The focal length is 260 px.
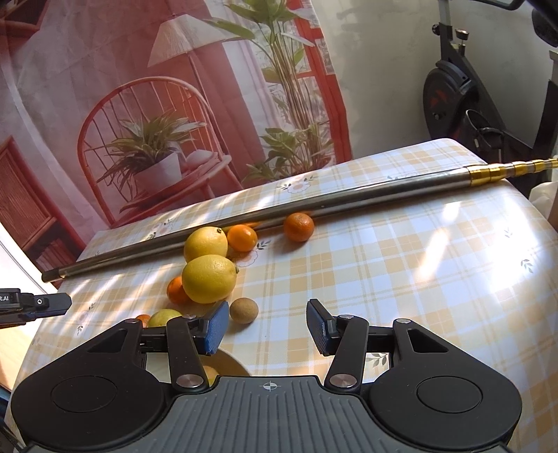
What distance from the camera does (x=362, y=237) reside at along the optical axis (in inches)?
11.45

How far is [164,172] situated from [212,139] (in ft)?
0.57

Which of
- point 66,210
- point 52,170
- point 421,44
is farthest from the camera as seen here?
point 421,44

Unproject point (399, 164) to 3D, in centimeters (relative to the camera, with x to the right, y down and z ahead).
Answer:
(22.0, -13.2, 38.0)

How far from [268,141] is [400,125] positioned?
33.23 inches

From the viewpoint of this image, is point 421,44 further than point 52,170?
Yes

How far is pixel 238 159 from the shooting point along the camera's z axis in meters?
0.80

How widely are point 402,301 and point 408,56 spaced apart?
1.35 metres

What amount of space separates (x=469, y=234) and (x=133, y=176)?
2.498ft

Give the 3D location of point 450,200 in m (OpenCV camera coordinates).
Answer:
(0.241, -0.057, 0.278)

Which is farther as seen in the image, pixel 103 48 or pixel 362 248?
pixel 103 48

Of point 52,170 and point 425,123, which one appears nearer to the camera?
point 52,170

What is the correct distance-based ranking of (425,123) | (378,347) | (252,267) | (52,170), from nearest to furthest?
(378,347) < (252,267) < (52,170) < (425,123)

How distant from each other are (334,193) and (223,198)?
0.25 m

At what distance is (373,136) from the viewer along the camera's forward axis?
1.23 meters

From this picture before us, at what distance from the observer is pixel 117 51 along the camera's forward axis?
0.45m

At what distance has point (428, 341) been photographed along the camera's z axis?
0.235 feet

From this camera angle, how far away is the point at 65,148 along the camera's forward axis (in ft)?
1.67

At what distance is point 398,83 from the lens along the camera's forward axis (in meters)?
1.02

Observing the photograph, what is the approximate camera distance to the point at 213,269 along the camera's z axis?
0.27 meters

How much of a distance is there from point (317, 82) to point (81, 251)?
954 mm

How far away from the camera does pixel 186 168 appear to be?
0.71 metres

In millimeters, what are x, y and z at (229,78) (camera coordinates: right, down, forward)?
(-111, -483, 648)
